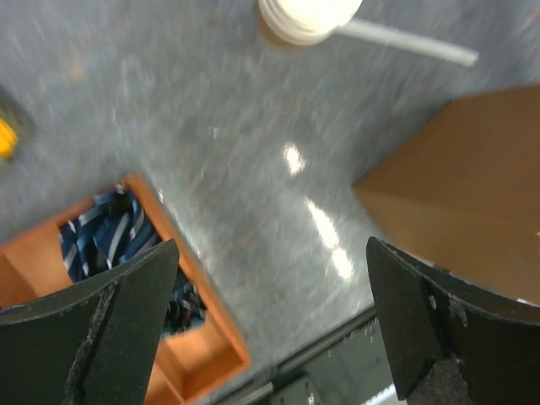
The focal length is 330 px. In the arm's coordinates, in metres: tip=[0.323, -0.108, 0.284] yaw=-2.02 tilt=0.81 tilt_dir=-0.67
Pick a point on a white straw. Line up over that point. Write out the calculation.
White straw: pixel (359, 29)
Going straight down, the gripper lands at: (227, 199)
Offset right in the image ≈ 0.172 m
Offset up in the image ≈ 0.216 m
Image right, in the arm's axes = (cos(yaw), sin(yaw)) = (cos(-2.02), sin(-2.02)) = (-0.434, -0.901)
Image up, in the arm's axes = (-sin(yaw), cos(yaw)) = (0.901, -0.434)
Move = offset right × image right + offset up × image up = 0.172 × (-0.434, -0.901) + 0.216 × (0.901, -0.434) = (0.120, -0.249) m
Goal = tip + move = (0.323, -0.108) + (0.120, -0.249) = (0.443, -0.357) m
Distance to move = √(0.120² + (-0.249)²) = 0.276 m
Lined up before moving (within 0.02 m)? 0.276 ≥ 0.02, so no
